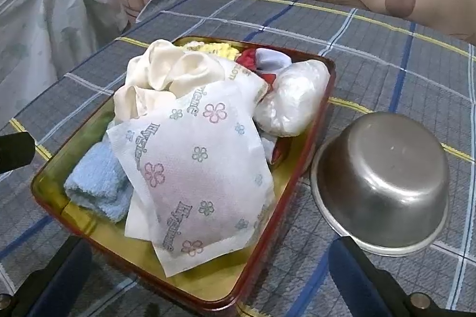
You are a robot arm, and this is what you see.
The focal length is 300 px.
If the light blue towel at pixel x=98, y=185 gets towed away from the middle of the image, which side goes first, left or right?
1: right
2: left
2
If the steel bowl at pixel x=379, y=178 were slid straight up to the top edge of the photo, would it still be in the left half?
1: yes
2: no
2
Assuming x increases rightward, does the steel bowl at pixel x=379, y=178 have a larger x-coordinate than the image's centre pixel?
1: yes
2: no
1
